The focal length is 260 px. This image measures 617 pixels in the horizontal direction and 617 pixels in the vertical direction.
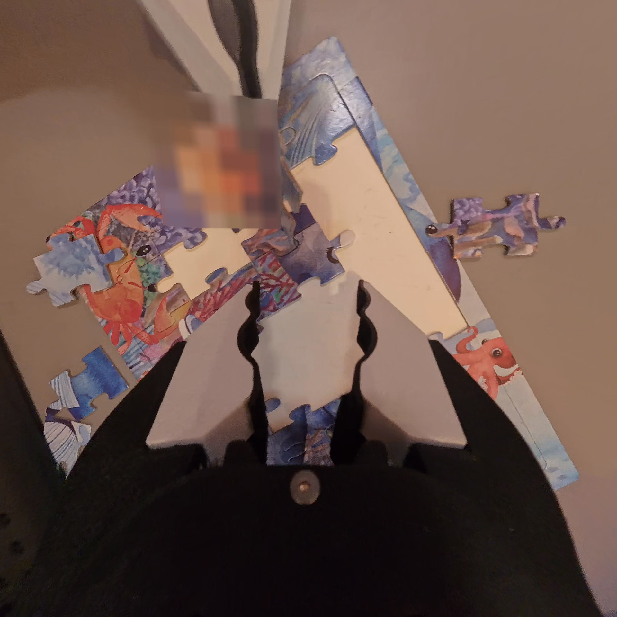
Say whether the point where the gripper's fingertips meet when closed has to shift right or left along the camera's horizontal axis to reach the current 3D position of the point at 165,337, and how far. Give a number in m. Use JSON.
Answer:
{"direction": "left", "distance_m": 0.095}

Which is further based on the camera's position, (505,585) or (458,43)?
(458,43)

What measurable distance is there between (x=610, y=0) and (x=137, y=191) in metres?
0.28

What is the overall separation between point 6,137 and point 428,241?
271 millimetres

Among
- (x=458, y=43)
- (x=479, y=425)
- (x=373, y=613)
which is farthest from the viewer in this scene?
(x=458, y=43)

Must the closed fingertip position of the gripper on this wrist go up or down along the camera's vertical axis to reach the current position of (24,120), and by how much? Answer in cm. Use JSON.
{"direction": "up", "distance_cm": 10.3}

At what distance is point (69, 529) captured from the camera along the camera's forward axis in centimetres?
4.7

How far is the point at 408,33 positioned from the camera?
0.468 feet

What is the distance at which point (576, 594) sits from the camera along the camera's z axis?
1.60 inches

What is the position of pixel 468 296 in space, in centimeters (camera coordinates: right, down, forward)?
(9.5, -0.7, 15.5)

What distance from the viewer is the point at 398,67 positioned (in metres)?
0.14

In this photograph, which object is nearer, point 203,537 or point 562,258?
point 203,537

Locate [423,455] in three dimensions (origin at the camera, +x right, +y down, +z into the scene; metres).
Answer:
(0.026, 0.033, 0.059)

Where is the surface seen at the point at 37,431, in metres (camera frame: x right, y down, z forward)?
(-0.189, 0.085, 0.180)

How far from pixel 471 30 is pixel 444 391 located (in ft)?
0.63

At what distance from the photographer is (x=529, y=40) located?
0.14 meters

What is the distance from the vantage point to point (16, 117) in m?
0.16

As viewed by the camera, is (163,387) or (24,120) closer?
(163,387)

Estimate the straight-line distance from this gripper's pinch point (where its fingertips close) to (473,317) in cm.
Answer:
10.1

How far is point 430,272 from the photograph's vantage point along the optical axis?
0.16 m

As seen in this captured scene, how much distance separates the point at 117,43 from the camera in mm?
154

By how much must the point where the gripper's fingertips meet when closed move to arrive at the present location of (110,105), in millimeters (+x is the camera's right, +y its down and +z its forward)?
(-121, -109, 5)

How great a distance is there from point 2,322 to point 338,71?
0.27 m

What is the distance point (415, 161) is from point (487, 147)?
0.04 m

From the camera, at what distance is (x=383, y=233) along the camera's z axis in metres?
0.16

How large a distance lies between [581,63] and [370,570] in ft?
0.79

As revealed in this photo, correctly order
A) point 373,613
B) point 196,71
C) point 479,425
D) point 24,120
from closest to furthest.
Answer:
point 373,613 → point 479,425 → point 196,71 → point 24,120
